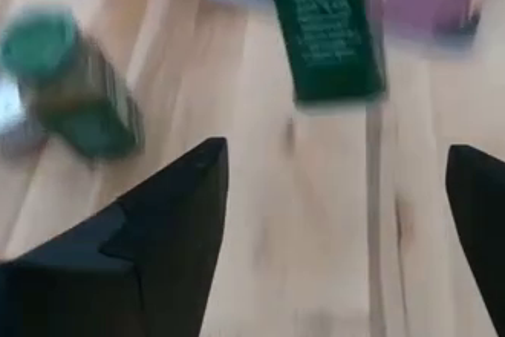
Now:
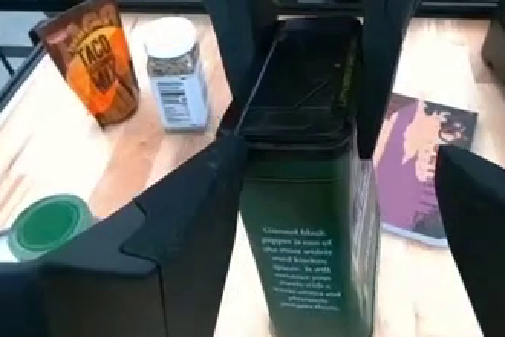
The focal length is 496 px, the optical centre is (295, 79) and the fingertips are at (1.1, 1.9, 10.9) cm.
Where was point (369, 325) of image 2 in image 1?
[382, 76]
